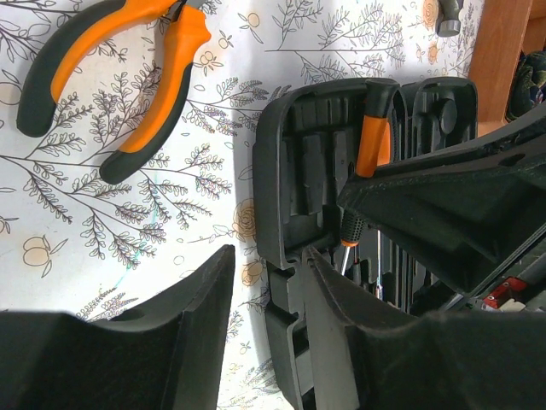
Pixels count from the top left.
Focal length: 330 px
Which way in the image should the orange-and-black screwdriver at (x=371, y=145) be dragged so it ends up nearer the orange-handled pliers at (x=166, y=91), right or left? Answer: left
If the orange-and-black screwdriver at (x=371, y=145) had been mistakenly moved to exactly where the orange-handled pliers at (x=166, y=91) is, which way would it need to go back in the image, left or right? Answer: right
